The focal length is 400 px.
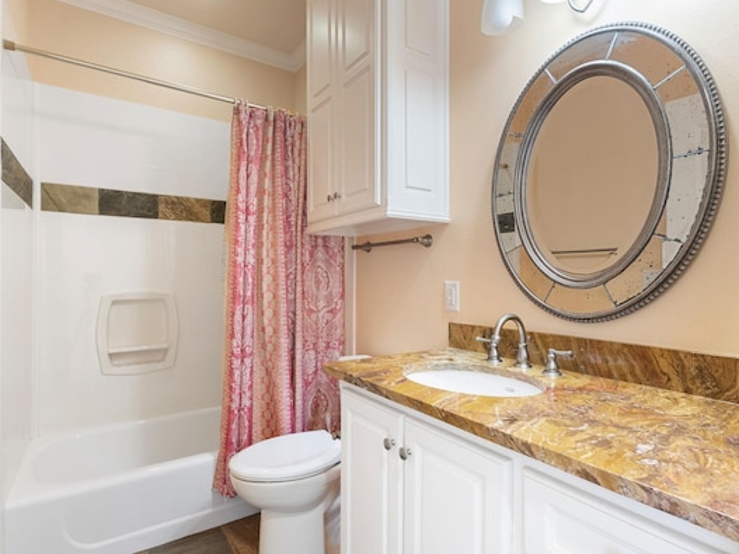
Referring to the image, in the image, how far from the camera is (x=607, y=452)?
67cm

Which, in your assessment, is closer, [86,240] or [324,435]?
[324,435]

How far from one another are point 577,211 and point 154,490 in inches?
79.7

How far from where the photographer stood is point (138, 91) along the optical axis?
7.78ft

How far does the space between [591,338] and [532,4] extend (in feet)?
3.65

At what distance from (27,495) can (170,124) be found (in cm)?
204

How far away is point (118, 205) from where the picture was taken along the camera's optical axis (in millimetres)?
2306

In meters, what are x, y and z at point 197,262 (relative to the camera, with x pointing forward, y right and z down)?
(2.56, -1.11, -0.09)

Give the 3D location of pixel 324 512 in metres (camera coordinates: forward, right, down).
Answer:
(1.67, -0.19, 0.99)

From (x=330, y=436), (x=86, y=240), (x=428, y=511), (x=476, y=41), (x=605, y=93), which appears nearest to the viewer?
(x=428, y=511)

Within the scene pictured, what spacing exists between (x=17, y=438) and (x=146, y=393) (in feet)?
2.17

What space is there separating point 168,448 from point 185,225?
1.38 metres

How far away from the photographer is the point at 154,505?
1.74 meters

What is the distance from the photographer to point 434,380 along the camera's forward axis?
1297 millimetres

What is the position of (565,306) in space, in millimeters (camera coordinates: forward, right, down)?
(1254, 604, 91)

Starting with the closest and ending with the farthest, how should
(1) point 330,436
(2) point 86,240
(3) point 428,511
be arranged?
1. (3) point 428,511
2. (1) point 330,436
3. (2) point 86,240

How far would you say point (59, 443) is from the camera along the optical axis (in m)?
2.04

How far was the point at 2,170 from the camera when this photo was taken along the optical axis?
1.50 meters

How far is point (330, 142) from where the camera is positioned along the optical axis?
6.01 feet

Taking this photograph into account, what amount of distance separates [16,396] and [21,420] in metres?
0.20

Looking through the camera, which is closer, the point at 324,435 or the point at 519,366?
the point at 519,366

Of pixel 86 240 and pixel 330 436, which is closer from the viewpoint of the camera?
pixel 330 436

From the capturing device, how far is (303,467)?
1.50 m
